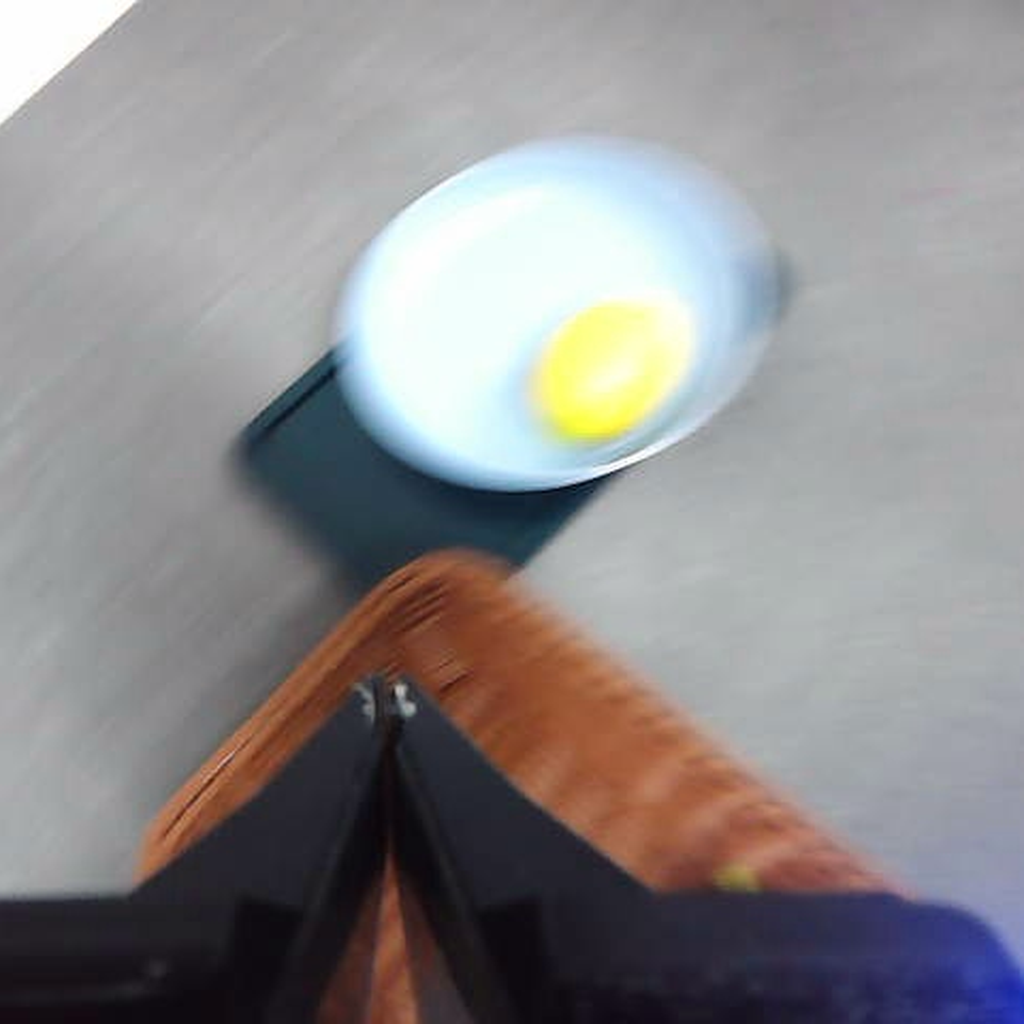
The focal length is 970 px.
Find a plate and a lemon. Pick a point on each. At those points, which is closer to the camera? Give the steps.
Plate: at (457, 340), depth ≈ 52.8 cm
Lemon: at (613, 368), depth ≈ 44.9 cm
Comparison: 44.9 < 52.8
Closer to the camera: lemon
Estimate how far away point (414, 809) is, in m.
0.096
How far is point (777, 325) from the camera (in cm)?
49.1
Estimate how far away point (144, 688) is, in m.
0.492
